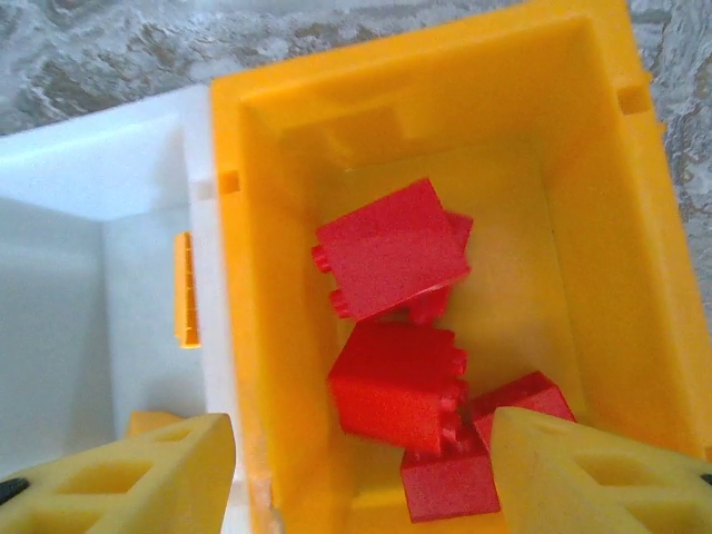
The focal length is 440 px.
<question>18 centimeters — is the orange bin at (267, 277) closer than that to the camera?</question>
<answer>yes</answer>
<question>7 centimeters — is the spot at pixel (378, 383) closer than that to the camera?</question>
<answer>no</answer>
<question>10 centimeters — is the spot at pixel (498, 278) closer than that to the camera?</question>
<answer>no</answer>
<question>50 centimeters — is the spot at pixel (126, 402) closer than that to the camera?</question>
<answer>yes</answer>
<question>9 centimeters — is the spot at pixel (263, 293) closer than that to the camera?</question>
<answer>no</answer>
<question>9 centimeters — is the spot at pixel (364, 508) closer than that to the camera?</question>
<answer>no</answer>
